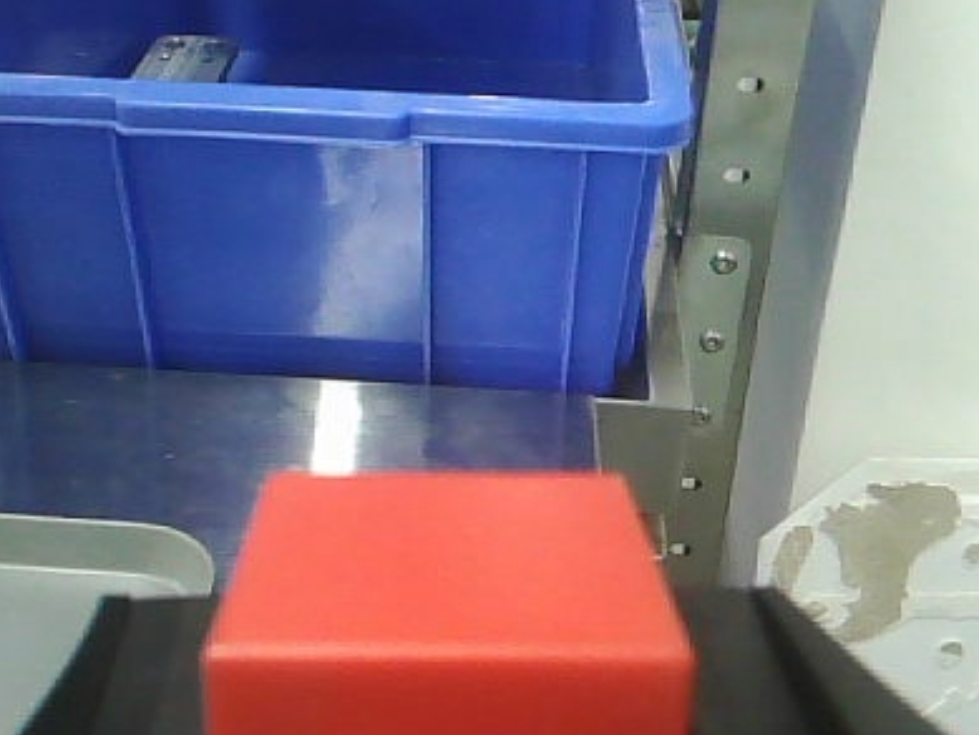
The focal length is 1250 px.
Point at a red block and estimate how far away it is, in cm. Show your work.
Position in the image: (446, 733)
Opposite edges: (205, 727), (690, 727)
Apparent size = 690 - 205 = 485 px
True size ≈ 3.1 cm
Depth = focal length · true size / apparent size = 1250 · 3.1 / 485 = 8.0 cm
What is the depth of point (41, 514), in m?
0.483
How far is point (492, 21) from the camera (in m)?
0.933
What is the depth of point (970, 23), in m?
0.699
